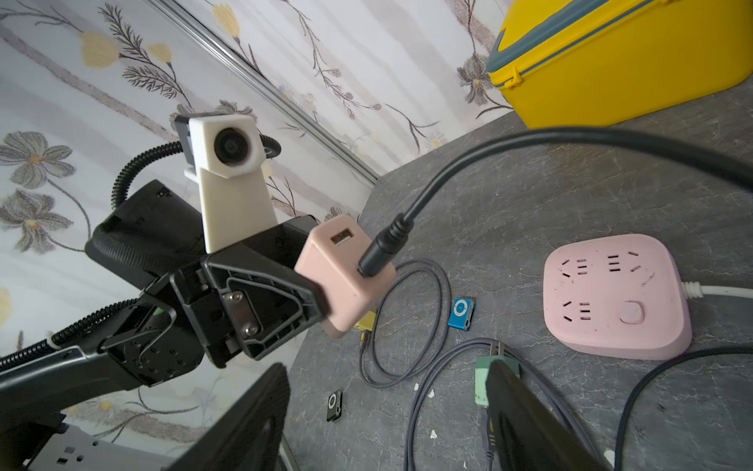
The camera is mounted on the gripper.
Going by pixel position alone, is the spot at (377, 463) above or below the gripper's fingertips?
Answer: below
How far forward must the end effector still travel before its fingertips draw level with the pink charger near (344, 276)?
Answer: 0.034 meters
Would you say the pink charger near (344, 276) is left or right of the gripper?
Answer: left
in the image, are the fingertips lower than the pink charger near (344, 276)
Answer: yes
